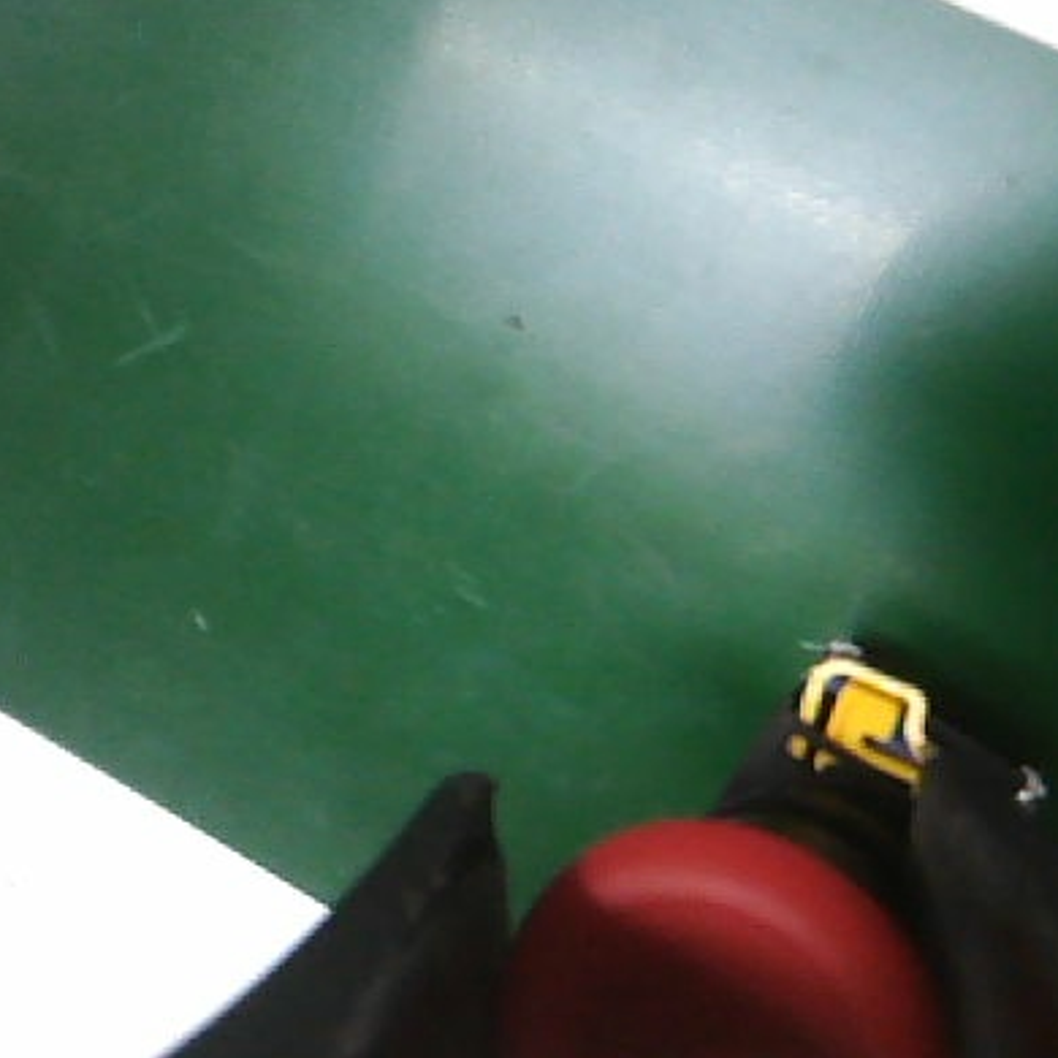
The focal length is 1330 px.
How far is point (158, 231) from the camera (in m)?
0.193
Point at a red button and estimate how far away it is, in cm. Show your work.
Position in the image: (720, 1026)
Opposite edges: (508, 1005), (939, 1005)
Span in the image = 939 - 508 = 431 px
Real span ~ 3.1 cm
Distance from the camera = focal length * real span / span in the image = 1330 * 3.1 / 431 = 9.6 cm
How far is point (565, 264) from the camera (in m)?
0.179
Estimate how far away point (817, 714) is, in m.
0.129
